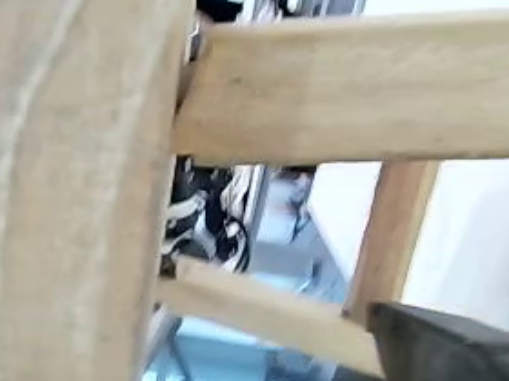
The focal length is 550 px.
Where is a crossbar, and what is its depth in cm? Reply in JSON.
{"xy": [489, 80], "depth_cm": 7.9}
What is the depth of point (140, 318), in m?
0.070
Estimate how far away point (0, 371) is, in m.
0.071
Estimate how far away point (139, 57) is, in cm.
6.4
